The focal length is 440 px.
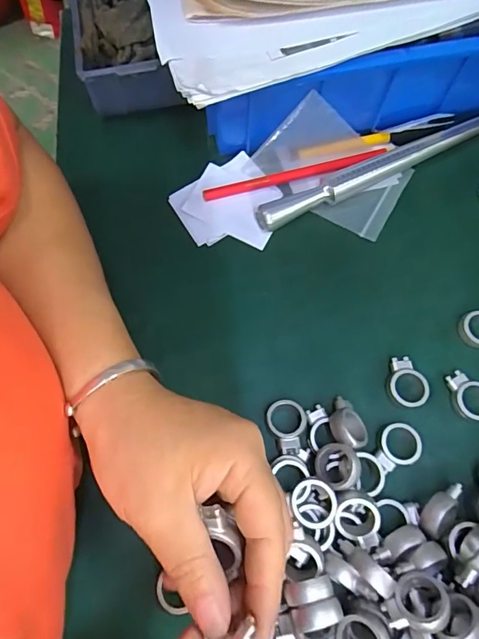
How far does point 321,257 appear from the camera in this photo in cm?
34.6

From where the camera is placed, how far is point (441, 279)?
341mm

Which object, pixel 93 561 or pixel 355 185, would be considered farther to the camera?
pixel 355 185

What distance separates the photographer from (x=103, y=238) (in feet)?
1.158

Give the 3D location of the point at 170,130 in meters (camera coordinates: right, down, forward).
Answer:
(-0.063, -0.171, 0.382)

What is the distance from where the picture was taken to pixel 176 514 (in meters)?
0.186

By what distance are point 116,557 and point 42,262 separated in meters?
0.180

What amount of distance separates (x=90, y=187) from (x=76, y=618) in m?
0.300

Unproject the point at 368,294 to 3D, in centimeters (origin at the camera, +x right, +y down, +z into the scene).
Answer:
(9.6, -2.1, 33.6)

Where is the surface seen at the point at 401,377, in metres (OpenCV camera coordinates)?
(0.109, 0.037, 0.310)

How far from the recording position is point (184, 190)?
1.177 feet

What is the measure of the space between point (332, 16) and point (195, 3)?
0.096 metres

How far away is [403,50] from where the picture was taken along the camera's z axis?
11.79 inches

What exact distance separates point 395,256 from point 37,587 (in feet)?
1.008

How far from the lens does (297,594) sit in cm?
24.9

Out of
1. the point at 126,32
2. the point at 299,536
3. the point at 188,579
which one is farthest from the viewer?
the point at 126,32

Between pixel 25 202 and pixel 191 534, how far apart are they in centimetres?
18.6

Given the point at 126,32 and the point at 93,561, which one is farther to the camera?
the point at 126,32

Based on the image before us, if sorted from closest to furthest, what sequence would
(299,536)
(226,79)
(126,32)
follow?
1. (299,536)
2. (226,79)
3. (126,32)

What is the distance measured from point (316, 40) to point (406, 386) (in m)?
0.246

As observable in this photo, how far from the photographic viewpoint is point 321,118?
1.124ft

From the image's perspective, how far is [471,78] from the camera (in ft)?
1.112
